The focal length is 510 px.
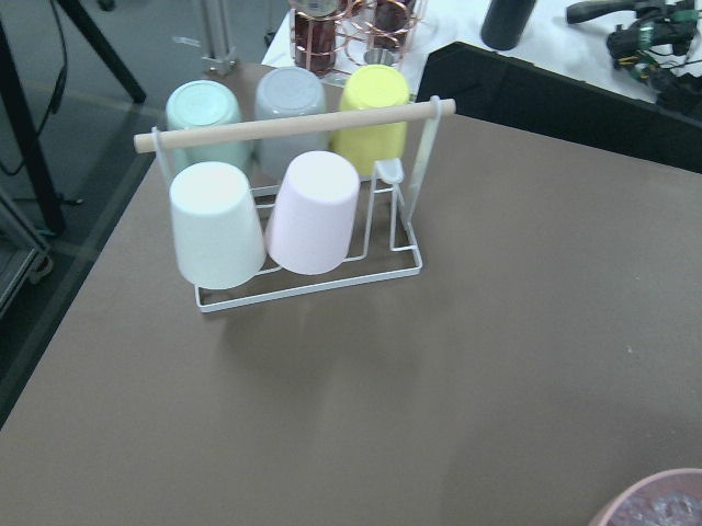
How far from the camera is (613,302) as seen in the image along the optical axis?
1.766ft

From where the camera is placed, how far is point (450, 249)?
1.823 feet

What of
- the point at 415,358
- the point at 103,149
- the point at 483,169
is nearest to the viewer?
the point at 415,358

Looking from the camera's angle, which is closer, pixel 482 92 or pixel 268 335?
pixel 268 335

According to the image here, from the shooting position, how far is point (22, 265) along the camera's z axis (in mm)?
1302

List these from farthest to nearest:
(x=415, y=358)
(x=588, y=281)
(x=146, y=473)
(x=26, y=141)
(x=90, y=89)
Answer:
(x=90, y=89), (x=26, y=141), (x=588, y=281), (x=415, y=358), (x=146, y=473)

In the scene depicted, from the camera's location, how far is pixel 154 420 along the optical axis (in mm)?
449

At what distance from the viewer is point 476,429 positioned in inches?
18.35

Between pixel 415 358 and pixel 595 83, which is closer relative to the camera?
pixel 415 358

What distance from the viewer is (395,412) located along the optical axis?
0.468m

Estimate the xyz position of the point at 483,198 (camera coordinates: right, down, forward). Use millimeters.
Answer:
(152, -78, 591)

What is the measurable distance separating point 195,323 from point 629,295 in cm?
45.0

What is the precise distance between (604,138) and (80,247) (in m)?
1.394

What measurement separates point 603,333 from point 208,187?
0.411 meters

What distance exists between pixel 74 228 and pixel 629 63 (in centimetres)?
146.5

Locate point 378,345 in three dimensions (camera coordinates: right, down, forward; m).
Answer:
(0.027, 0.078, 0.497)

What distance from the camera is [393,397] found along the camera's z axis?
1.556 feet

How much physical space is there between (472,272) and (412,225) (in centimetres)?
8.3

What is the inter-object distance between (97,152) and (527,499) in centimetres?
166.1

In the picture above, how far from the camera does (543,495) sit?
442 mm

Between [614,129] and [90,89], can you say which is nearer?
[614,129]

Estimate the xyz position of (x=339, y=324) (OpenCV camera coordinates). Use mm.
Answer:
(-12, 58, 505)

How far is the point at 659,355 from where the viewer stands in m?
0.513
